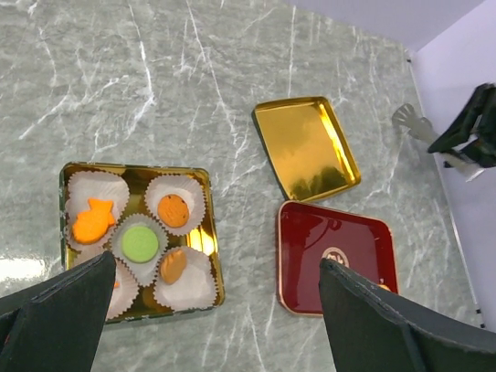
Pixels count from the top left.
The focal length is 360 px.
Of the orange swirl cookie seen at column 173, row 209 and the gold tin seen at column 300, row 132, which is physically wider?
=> gold tin
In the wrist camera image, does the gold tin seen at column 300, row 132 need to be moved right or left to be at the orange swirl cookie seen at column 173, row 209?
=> left
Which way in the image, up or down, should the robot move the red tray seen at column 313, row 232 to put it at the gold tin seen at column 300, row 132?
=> up
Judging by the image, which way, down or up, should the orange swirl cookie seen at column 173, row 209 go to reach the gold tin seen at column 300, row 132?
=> up
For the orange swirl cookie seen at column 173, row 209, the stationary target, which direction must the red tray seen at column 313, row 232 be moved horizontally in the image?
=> left
